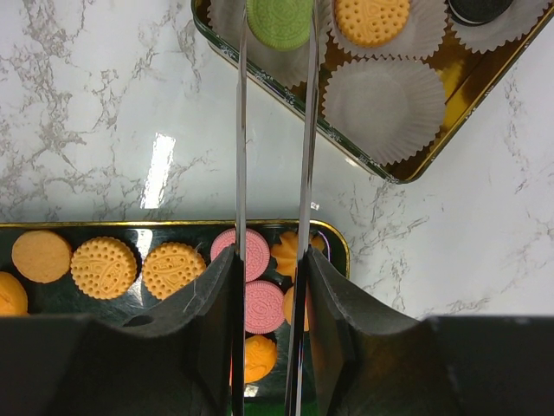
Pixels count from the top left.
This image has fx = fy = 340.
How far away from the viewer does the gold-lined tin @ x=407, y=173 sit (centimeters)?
21.6 cm.
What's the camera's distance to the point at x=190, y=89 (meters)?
0.245 m.
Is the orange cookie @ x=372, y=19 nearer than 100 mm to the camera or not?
Nope.
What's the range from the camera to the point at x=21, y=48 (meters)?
0.237 m.
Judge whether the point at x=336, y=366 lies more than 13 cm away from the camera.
Nope.
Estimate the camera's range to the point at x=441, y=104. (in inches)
8.6 in.
